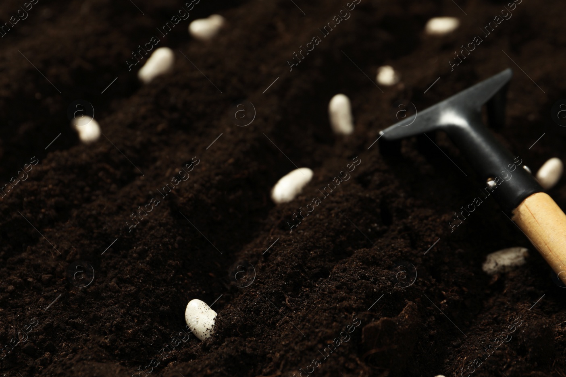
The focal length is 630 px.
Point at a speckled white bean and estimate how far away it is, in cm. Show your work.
Location: (200, 319)
Opposite edges: (193, 299), (207, 337)
Size in the image = √((207 − 193)² + (337 − 299)²) = 40 px
Real size ≈ 1.4 cm
Distance = focal length × real size / size in the image = 630 × 1.4 / 40 = 22.1 cm
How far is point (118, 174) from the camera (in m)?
0.250
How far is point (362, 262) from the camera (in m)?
0.223
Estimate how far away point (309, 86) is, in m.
0.281
